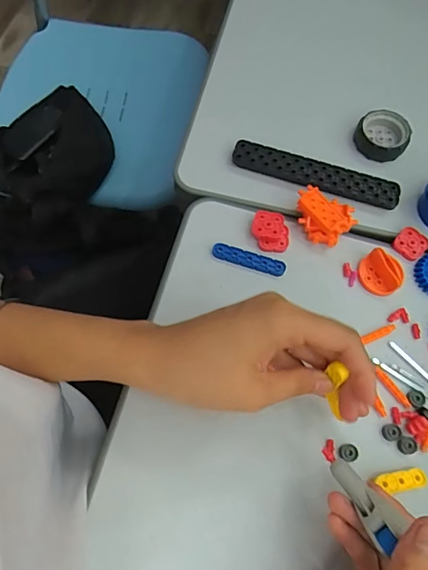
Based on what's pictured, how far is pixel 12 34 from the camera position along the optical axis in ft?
4.55

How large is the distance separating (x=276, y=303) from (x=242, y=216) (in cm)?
14.2

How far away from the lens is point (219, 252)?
0.37 meters

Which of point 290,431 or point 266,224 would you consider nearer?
point 290,431

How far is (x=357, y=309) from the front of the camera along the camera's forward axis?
1.202 feet

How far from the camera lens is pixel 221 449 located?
1.042 feet

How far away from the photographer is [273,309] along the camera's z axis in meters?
0.26

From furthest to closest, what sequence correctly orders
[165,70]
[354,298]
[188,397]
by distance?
[165,70]
[354,298]
[188,397]

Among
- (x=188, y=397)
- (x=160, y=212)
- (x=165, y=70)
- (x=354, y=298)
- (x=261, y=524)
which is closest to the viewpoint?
(x=188, y=397)

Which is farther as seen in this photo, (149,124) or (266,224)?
(149,124)

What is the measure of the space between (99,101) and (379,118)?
0.59 metres

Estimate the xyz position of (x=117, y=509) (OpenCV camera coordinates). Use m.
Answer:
(-0.064, 0.150, 0.298)

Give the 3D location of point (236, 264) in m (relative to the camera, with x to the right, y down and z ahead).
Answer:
(0.018, -0.017, 0.369)

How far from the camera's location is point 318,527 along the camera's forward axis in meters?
0.30

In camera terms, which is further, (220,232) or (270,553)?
(220,232)

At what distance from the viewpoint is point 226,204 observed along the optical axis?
393mm

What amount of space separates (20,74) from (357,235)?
2.641 feet

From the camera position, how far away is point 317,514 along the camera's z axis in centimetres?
30.2

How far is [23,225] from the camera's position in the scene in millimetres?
756

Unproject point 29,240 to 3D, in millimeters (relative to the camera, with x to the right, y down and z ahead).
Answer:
(-312, -75, 759)

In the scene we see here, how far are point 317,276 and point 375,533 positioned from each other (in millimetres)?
194

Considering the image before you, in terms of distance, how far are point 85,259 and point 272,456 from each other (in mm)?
530

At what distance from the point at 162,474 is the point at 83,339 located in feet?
0.37
